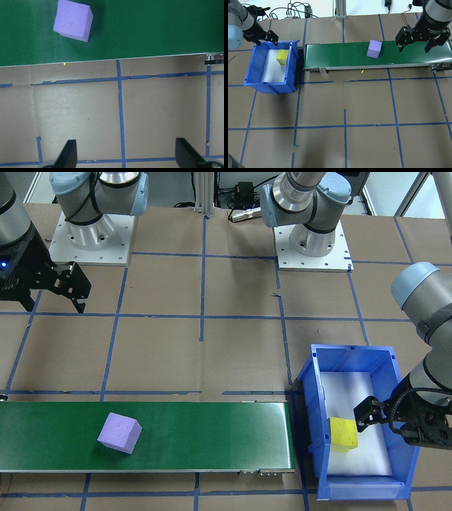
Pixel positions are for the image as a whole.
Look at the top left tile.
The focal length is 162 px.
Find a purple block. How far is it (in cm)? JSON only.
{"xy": [73, 20], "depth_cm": 32.0}
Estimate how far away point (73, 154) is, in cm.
13.5
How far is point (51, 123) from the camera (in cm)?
47.1
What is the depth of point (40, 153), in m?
0.485
